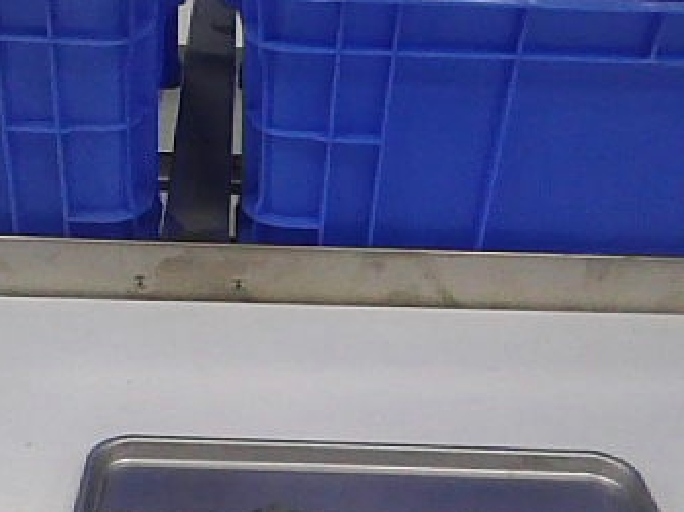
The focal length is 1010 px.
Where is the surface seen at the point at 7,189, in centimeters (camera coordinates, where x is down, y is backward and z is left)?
(-3.8, -55.7, 18.8)

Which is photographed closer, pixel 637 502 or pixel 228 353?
pixel 637 502

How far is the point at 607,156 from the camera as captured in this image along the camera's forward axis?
575mm

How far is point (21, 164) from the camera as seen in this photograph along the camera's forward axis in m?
0.550

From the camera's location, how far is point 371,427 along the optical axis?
0.479 meters

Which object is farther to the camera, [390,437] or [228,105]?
[228,105]

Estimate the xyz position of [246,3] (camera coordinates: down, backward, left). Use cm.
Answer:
(-12.9, -52.5, 4.9)

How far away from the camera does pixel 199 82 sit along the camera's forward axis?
0.776 metres

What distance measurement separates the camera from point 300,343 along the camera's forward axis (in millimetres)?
549

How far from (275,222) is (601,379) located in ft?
0.647

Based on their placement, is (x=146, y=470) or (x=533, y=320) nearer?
(x=146, y=470)

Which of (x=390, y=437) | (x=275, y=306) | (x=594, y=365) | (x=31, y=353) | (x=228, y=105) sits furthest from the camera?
(x=228, y=105)

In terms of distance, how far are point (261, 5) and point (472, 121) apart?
130mm

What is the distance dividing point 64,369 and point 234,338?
9.5cm

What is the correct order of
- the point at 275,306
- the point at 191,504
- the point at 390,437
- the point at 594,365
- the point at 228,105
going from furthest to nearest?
the point at 228,105
the point at 275,306
the point at 594,365
the point at 390,437
the point at 191,504

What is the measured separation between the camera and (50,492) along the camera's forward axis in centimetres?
41.2

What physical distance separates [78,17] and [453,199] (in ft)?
0.747

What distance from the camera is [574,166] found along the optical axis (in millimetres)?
577

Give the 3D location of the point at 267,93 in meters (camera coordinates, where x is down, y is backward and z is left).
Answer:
(-0.087, -0.543, 0.040)

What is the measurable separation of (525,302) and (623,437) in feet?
0.437

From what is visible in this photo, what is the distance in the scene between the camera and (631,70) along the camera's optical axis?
546 millimetres

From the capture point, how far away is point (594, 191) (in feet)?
1.923

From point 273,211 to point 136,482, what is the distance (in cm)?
20.8
